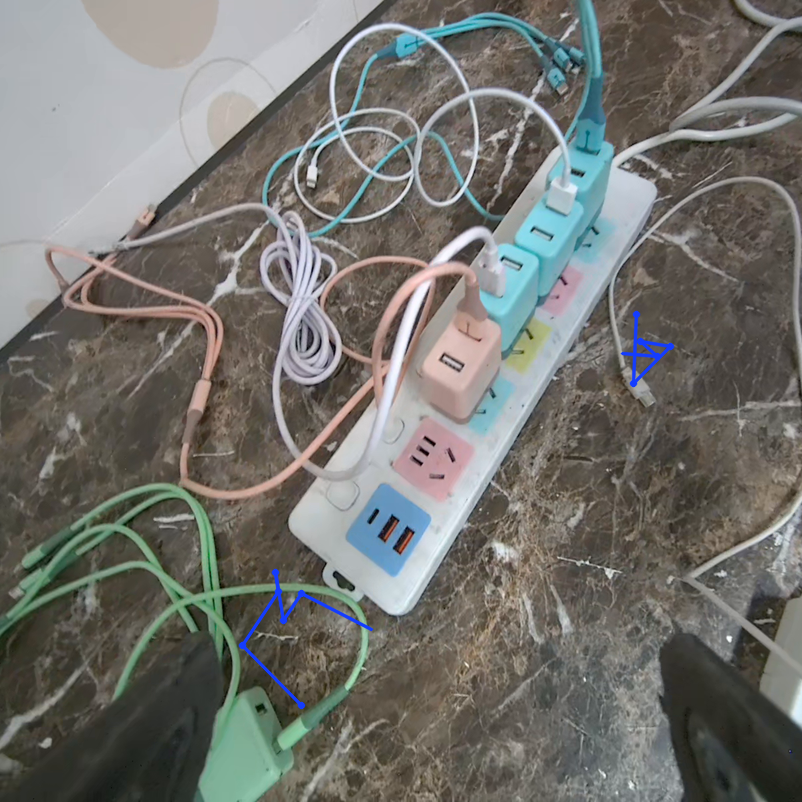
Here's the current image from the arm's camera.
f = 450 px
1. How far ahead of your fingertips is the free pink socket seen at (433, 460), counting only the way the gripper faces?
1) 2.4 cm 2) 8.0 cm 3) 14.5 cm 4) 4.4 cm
3)
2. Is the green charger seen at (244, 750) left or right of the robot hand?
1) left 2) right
1)
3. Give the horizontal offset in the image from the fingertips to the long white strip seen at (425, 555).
0.6 cm left
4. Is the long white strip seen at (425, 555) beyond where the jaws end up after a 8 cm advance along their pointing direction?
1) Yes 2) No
1)
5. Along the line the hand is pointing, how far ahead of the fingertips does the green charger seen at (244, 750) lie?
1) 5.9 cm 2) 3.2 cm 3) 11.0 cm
1)
